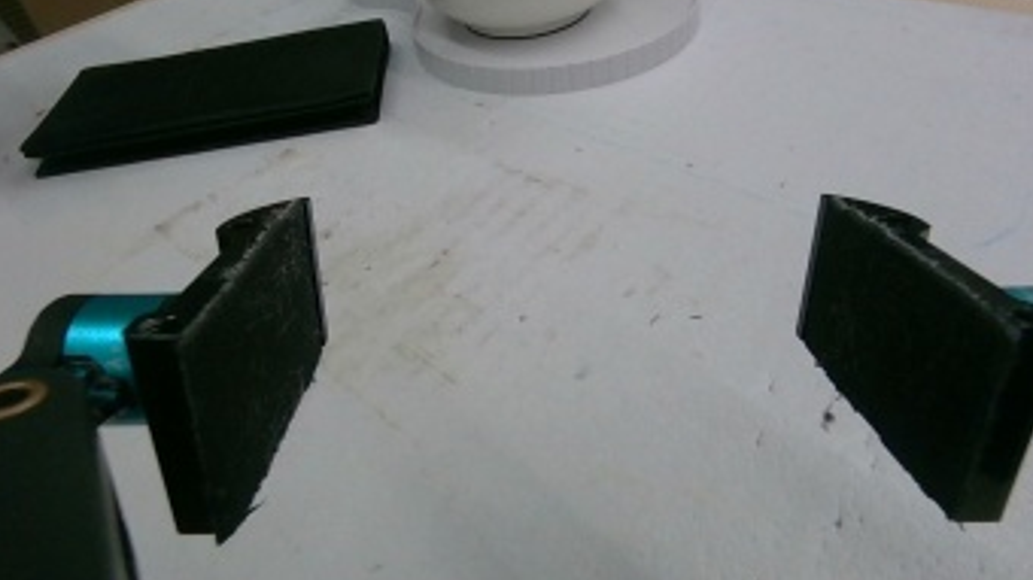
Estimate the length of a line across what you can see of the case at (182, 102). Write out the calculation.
Actual size ≈ 18.9 cm
Edges: (36, 127), (384, 69)
Size in pixels = √((384 − 36)² + (127 − 69)²) = 353 px
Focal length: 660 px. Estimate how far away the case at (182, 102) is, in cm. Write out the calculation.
Distance = focal length × actual size / size in pixels = 660 × 18.9 / 353 = 35.3 cm
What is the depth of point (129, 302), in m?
0.08
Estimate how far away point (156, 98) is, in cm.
35.6
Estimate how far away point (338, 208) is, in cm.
28.8
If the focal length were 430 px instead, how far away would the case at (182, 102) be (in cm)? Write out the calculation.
Distance = focal length × actual size / size in pixels = 430 × 18.9 / 353 = 23.0 cm
